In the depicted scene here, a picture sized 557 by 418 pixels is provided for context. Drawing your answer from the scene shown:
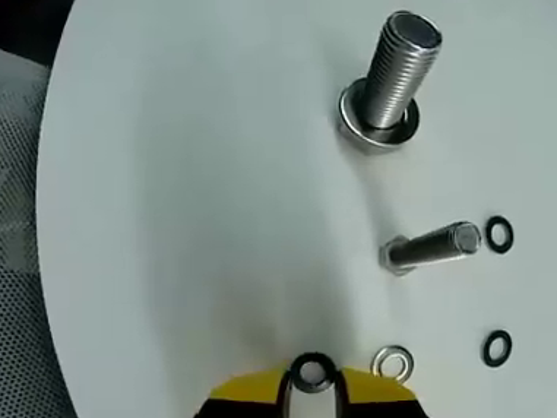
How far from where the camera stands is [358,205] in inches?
5.18

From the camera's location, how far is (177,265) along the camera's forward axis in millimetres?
131

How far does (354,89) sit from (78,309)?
6.70 inches

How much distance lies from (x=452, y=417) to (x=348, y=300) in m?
0.083

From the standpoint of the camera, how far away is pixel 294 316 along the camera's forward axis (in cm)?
12.3

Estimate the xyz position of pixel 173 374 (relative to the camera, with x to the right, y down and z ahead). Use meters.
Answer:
(-0.049, 0.074, 0.119)

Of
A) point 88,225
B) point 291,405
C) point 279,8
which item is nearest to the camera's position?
point 291,405

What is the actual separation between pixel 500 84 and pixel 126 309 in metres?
0.244

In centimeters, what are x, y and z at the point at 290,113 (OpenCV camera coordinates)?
(0.5, -4.6, 14.4)

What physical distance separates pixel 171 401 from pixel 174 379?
0.012 meters

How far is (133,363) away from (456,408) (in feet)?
0.516

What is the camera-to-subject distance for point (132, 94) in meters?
0.155

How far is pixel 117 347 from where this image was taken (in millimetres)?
123

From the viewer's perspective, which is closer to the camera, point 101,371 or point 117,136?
point 101,371

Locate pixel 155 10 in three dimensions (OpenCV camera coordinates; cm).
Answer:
(-8.8, -14.1, 17.2)

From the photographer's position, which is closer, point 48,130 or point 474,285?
point 474,285

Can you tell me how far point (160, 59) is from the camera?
0.159 m

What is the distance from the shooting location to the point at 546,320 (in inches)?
4.38

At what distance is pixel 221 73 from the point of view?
15.2 cm

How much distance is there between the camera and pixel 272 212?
0.437 feet

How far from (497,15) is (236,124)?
221 mm

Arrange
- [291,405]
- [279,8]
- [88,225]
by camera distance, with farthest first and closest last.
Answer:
[279,8]
[88,225]
[291,405]

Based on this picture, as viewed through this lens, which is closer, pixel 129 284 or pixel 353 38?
pixel 129 284
